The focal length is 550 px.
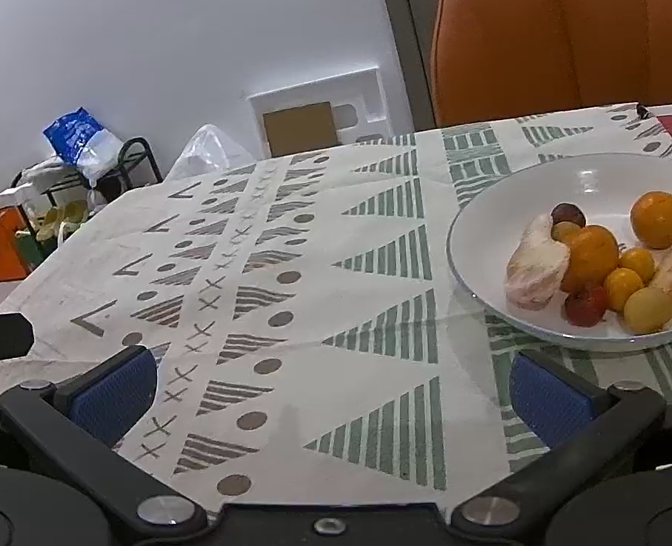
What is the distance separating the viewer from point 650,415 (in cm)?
7.7

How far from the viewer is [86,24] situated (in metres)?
1.759

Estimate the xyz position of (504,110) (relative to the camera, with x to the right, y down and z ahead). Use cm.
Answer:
(24.5, -23.2, 75.1)

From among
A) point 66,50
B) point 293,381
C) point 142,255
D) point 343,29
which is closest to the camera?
point 293,381

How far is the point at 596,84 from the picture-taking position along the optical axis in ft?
2.505

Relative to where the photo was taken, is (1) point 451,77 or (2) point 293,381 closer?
(2) point 293,381

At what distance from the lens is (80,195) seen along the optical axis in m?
2.064

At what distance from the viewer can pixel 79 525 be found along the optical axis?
5.3cm

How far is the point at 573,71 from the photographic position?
0.767 m

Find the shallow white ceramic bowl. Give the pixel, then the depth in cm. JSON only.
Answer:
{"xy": [493, 204], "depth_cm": 37.9}

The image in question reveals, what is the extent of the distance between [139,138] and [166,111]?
0.493 feet

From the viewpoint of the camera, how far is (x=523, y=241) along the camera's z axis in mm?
332

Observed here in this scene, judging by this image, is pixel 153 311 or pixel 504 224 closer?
pixel 504 224

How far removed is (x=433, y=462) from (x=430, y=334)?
0.095 meters

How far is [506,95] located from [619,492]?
0.777m

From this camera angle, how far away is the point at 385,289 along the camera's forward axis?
0.384 metres

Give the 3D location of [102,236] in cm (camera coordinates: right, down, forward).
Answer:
(-27.4, -3.9, 61.0)

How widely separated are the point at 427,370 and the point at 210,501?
139mm
